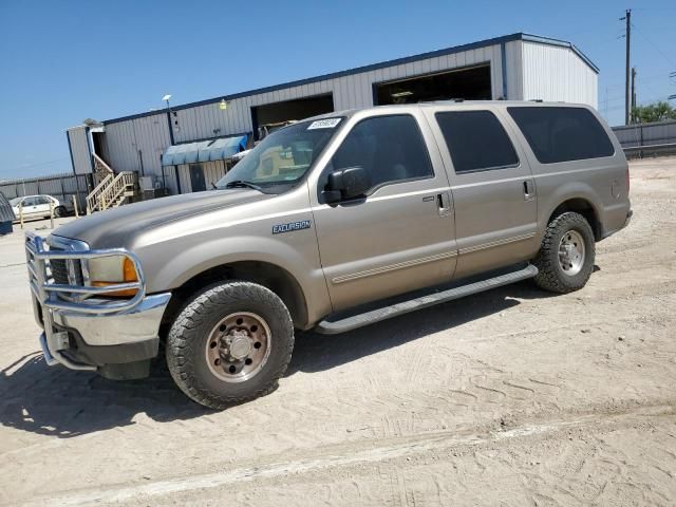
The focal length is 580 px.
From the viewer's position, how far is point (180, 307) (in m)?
3.85

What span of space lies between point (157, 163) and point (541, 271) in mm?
28011

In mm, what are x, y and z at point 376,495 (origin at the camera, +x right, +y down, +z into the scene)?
(189, 1188, 2852)

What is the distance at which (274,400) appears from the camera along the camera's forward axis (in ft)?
13.4

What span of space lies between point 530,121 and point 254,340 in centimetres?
367

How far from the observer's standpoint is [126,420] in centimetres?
398

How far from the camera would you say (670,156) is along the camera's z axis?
29.9 meters

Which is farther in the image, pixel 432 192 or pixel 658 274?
pixel 658 274

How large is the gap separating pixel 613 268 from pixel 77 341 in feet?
20.0

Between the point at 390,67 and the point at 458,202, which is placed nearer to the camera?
the point at 458,202

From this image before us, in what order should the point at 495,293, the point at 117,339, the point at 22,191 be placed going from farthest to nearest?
1. the point at 22,191
2. the point at 495,293
3. the point at 117,339

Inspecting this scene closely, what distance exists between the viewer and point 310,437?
3.51m

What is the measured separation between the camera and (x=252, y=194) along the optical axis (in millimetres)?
4254

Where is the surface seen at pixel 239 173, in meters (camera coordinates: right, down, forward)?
(-0.87, -0.71, 5.15)

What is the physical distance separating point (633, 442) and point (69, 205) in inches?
1402

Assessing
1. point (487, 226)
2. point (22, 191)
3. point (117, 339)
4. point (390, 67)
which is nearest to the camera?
point (117, 339)

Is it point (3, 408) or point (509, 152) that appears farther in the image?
point (509, 152)

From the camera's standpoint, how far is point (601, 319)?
5258 mm

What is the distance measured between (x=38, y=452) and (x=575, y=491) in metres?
3.10

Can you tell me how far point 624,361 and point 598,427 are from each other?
1102 millimetres

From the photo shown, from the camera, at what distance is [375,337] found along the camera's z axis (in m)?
5.29

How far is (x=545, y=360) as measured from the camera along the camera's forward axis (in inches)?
173

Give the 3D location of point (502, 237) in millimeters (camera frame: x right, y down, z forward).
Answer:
(1510, -151, 5352)
